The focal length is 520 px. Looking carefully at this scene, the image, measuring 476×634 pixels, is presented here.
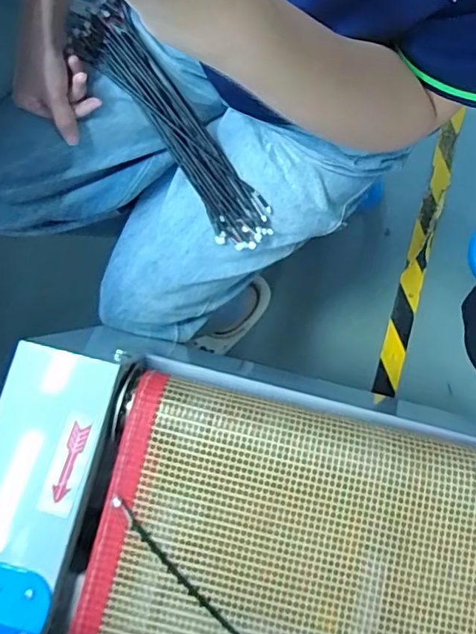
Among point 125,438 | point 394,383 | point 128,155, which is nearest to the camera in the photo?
point 125,438

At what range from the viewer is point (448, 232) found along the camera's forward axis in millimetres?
1067

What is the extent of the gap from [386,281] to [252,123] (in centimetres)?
57.2

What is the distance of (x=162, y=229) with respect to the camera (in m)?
0.56

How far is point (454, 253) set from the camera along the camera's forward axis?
3.462ft

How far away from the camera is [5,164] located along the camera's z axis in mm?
513

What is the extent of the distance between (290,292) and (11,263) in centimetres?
54.2

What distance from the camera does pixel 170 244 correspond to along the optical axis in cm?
55.7

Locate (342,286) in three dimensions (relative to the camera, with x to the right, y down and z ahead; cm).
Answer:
(20.7, -7.1, 102.3)

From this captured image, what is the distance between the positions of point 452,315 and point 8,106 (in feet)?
2.84

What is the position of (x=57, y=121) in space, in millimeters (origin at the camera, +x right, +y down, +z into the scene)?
(-170, -188, 480)

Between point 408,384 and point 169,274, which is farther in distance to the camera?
point 408,384

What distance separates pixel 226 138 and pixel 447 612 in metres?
0.45

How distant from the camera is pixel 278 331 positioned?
3.395 ft

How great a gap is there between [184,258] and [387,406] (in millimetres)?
622

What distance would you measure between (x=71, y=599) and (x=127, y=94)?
42.9 cm

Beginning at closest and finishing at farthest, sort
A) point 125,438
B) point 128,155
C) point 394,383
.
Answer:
point 125,438
point 128,155
point 394,383

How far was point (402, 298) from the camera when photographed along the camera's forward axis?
3.251 ft

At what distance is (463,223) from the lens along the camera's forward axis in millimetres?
1058

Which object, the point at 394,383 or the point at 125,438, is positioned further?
the point at 394,383

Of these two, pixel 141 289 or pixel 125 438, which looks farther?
pixel 141 289

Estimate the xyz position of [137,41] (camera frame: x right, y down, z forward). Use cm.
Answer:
(-10.5, -28.3, 49.1)

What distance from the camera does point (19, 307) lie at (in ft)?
3.54
